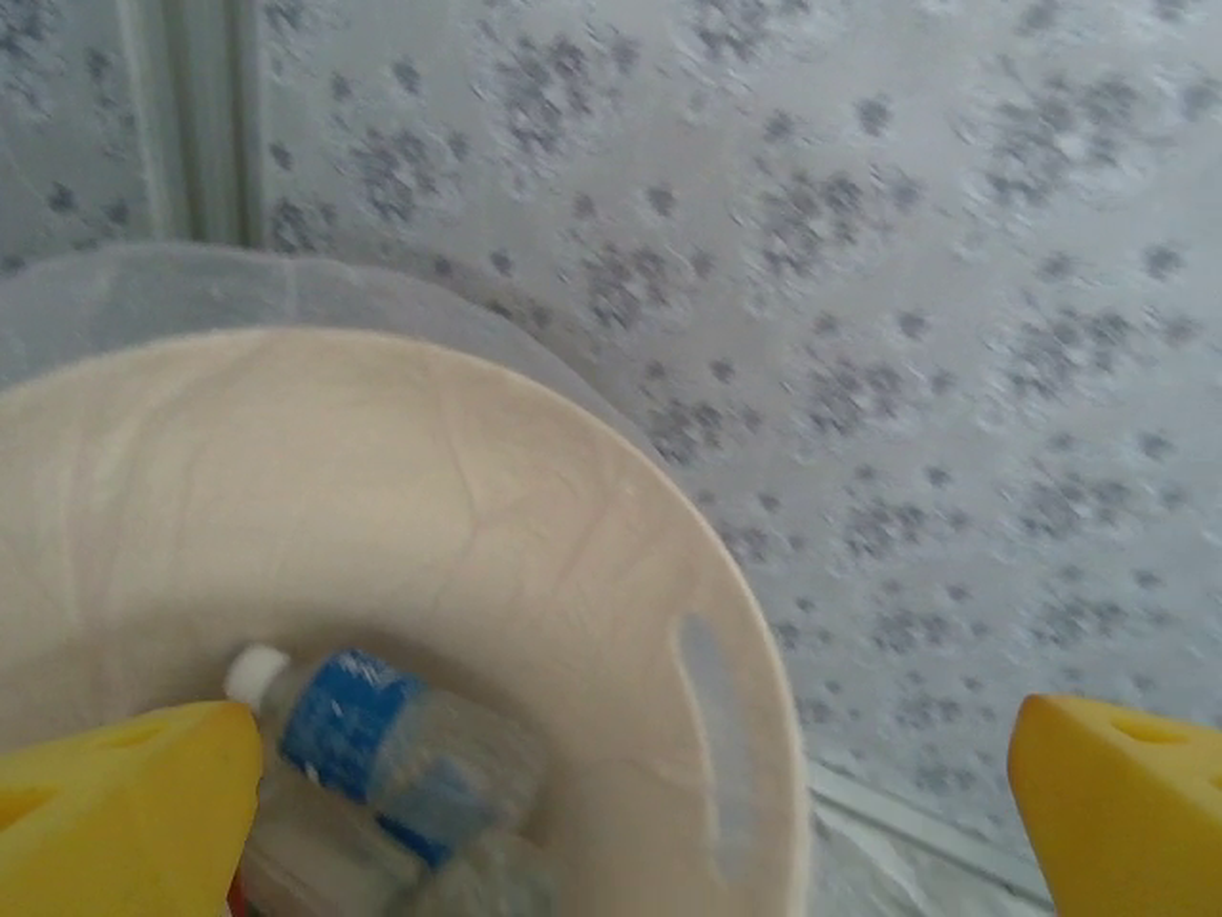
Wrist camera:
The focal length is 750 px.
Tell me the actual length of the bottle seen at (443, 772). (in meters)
0.151 m
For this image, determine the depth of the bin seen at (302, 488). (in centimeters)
30.7 cm
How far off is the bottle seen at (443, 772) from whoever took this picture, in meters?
0.357 m
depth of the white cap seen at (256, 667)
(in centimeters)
36.7 cm
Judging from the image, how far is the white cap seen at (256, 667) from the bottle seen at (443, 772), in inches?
4.2 in
